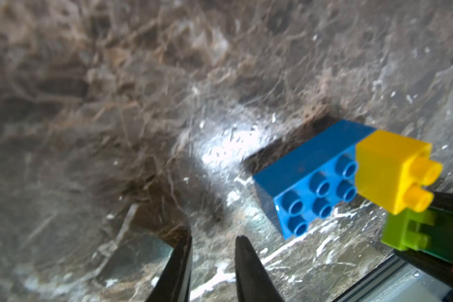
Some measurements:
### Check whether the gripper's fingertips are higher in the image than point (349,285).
yes

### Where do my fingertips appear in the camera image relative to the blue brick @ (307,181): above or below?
below

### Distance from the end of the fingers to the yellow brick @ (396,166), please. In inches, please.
3.5

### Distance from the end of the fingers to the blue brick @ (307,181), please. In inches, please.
2.3

